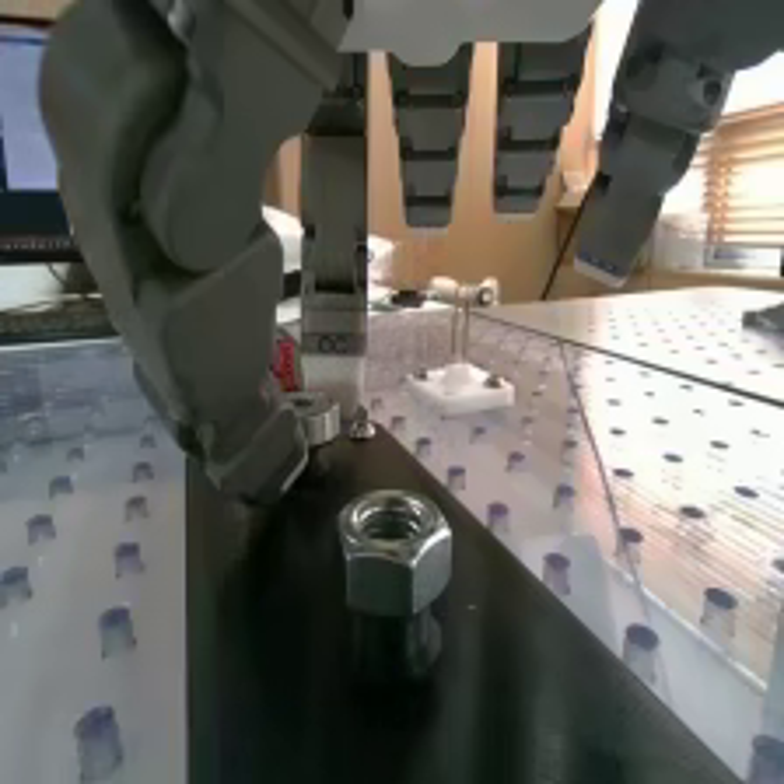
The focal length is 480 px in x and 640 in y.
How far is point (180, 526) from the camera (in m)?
0.136
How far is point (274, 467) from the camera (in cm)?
10.3
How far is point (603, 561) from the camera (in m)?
0.118
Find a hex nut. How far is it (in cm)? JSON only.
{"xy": [397, 544], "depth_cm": 7.7}
